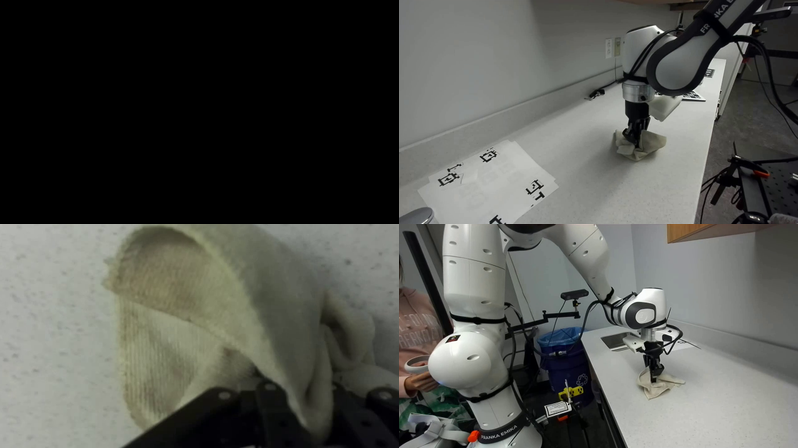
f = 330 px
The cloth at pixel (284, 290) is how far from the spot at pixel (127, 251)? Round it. 7 centimetres.
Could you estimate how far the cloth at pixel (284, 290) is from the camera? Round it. 13 centimetres.
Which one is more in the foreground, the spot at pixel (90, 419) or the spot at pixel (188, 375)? The spot at pixel (188, 375).
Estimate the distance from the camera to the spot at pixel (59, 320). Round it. 18 centimetres.
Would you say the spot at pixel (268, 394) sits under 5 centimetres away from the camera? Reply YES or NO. NO.
